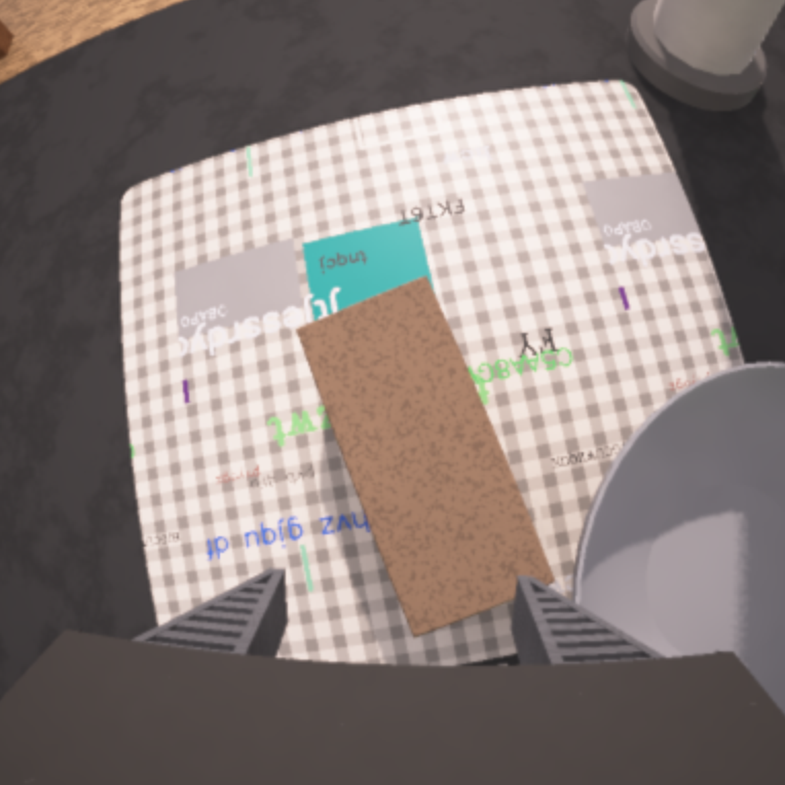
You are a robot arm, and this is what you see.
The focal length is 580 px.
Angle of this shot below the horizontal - 76°
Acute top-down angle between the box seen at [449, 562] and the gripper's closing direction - 67°
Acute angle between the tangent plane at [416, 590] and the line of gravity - 90°
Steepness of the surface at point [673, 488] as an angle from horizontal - 29°
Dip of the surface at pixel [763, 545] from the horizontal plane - 0°
